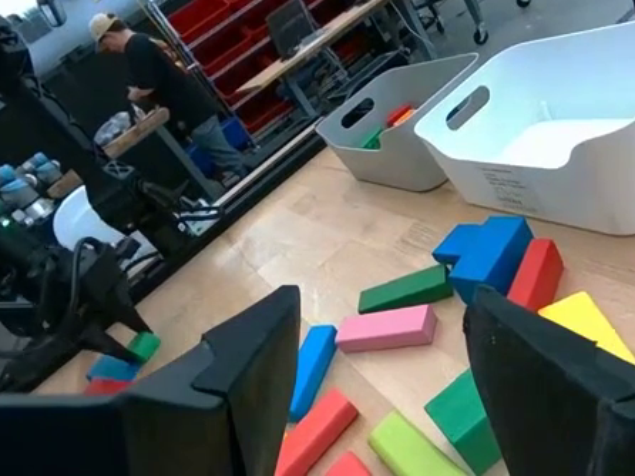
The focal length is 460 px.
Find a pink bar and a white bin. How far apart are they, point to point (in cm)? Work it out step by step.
Pink bar: at (393, 328), depth: about 32.5 cm
White bin: at (523, 147), depth: about 43.0 cm
Difference in the image plane: about 19.7 cm
Depth difference = 43.0 - 32.5 = 10.5 cm
Straight-line distance = sqrt(difference in the image plane^2 + depth difference^2) = sqrt(19.7^2 + 10.5^2) = 22.3 cm
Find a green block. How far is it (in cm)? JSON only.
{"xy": [453, 409], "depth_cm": 23.3}
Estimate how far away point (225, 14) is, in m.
3.73
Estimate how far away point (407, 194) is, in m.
0.50
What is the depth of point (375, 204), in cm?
52.8
